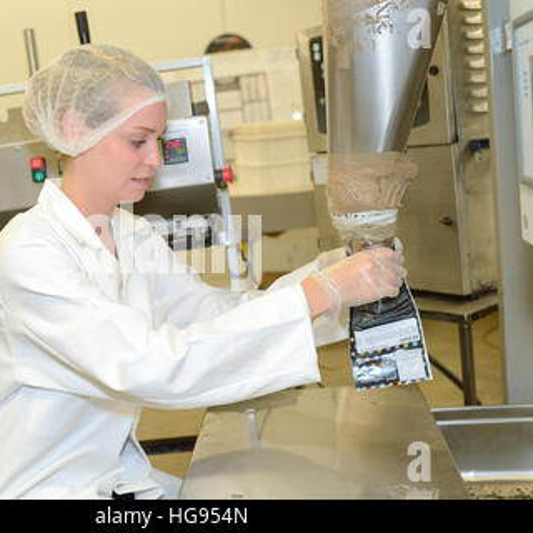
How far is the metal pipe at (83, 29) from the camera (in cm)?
201.6
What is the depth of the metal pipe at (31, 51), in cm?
221.7
